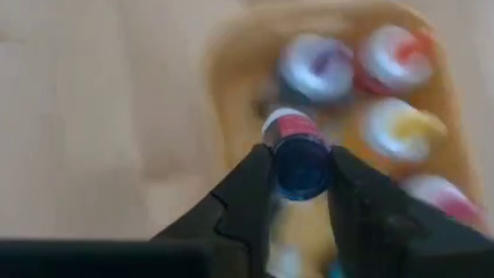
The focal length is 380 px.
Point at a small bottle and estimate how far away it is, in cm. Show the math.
Position in the image: (404, 130)
Edge pixels: (364, 115), (433, 146)
Span in pixels = sqrt((433 - 364)**2 + (146 - 115)**2) = 76 px
Real span ~ 3.7 cm
Distance from the camera = focal length * real span / span in pixels = 380 * 3.7 / 76 = 18.5 cm
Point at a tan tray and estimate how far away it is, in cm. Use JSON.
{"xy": [254, 36], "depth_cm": 22.2}
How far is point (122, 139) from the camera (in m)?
0.255
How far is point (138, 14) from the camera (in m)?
0.274
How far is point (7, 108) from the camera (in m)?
0.246
